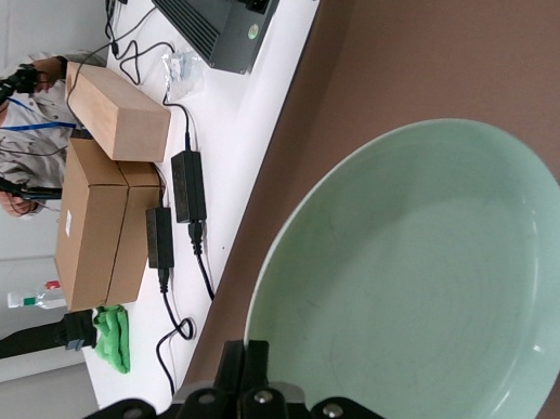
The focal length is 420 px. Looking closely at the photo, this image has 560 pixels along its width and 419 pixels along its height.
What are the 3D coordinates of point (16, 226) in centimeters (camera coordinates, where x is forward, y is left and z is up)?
(204.9, 131.3, -8.6)

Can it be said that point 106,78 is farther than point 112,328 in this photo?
No

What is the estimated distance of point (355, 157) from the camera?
15.9 centimetres

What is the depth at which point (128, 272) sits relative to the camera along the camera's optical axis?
0.807 metres

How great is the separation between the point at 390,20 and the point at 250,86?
21.8 cm

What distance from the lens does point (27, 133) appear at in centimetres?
140.3

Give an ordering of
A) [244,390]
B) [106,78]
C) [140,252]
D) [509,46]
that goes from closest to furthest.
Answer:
[244,390] → [509,46] → [140,252] → [106,78]

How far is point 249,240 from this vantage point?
1.733 feet

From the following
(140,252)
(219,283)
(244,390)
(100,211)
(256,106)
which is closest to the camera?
(244,390)

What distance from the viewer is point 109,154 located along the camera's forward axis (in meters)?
0.701

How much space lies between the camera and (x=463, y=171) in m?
0.180

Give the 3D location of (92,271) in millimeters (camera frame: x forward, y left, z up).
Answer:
(765, 346, -114)

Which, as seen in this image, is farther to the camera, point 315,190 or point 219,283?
point 219,283

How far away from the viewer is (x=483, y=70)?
0.294m

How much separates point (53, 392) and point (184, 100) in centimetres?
219.4

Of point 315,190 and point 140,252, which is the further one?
point 140,252

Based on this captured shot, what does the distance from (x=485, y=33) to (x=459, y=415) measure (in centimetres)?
24.6

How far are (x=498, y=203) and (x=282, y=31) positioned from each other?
0.362m

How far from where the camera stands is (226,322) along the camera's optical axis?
57.5 centimetres

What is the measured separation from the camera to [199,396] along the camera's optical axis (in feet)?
0.387

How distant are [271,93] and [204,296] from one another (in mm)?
320

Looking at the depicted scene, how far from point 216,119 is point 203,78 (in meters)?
0.076

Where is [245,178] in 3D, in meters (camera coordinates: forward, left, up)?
(0.541, 0.045, 0.041)
